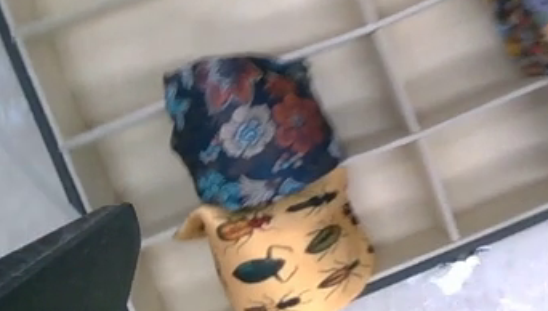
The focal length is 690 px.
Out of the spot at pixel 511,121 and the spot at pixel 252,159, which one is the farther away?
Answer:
spot at pixel 511,121
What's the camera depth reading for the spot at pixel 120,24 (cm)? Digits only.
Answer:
38.6
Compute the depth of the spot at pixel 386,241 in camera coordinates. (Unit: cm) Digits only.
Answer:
39.1
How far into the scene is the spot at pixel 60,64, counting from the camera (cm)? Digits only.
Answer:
38.8
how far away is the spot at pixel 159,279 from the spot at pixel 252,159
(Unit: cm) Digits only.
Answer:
11.8
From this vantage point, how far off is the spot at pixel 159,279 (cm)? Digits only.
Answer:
39.8
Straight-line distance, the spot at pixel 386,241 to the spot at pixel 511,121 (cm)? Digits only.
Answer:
9.9
